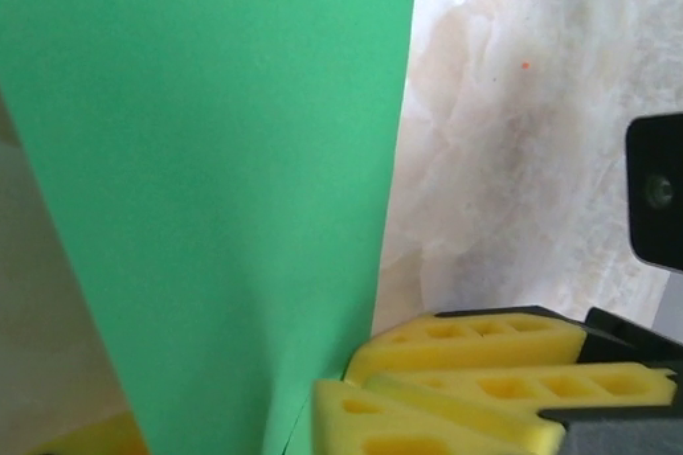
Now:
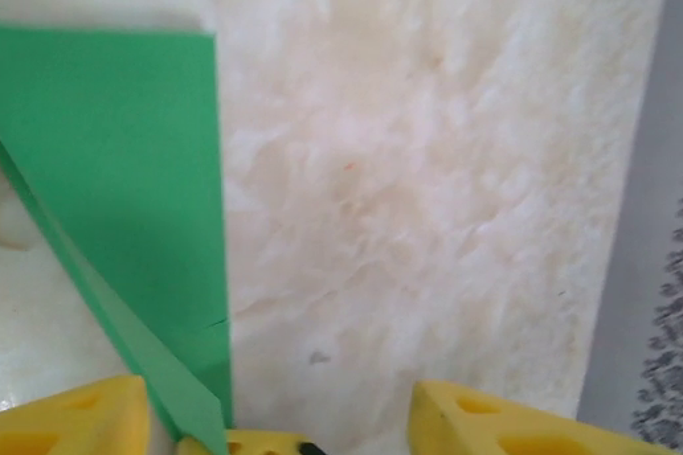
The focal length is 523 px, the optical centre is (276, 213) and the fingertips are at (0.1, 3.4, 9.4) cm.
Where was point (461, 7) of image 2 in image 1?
out of view
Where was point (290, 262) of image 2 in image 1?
[448, 195]
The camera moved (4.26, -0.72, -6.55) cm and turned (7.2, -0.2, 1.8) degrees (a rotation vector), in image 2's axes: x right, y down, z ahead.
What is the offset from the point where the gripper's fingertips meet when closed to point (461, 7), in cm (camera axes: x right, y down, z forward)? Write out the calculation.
In image 1: out of view, so can't triangulate
Depth ≈ 26.2 cm
Right of the camera ≈ 9.4 cm
Down from the camera ≈ -10.4 cm
Offset = (right, down, depth) - fingertips = (9.4, -10.4, 26.2) - (0.1, 3.4, 9.4) = (9.3, -13.8, 16.8) cm
Between the fingers? no
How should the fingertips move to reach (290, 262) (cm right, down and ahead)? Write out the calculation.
In image 1: (448, 195)
Lens distortion: small
Corrected for the turn = (448, 195) rotated by (-7.2, 0.2, -1.8) degrees = (451, 255)
Parallax in x = 451 - 290 = 161 px
Pixels from centre = 451 - 276 = 175 px
Depth = (focal length × move right - pixels from centre × move ahead) / parallax = (523 × 4.26 - 175 × (-6.55)) / 161 = (2227.98 - (-1146.25)) / 161 = 3374.23 / 161 = 21.0 cm
Right of the camera = (x - centre x) × depth / focal length = (290 - 276) × 21.0 / 523 = 0.6 cm
Down from the camera = (y - centre y) × depth / focal length = (262 - 213) × 21.0 / 523 = 2.0 cm
Offset = (right, down, depth) - fingertips = (0.6, 2.0, 21.0) - (0.1, 3.4, 9.4) = (0.5, -1.4, 11.6) cm
Between the fingers? no
